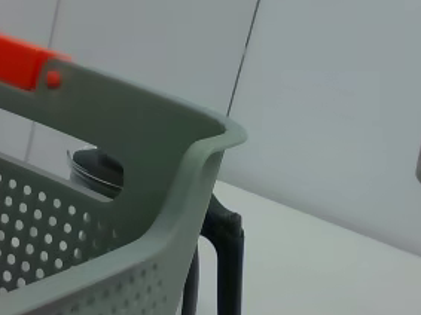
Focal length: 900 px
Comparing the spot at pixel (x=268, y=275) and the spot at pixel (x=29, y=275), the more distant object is the spot at pixel (x=268, y=275).
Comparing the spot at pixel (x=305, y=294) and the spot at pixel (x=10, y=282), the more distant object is the spot at pixel (x=305, y=294).
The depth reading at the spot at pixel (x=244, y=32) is 102.1 centimeters.
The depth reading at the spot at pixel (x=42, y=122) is 47.5 centimeters.
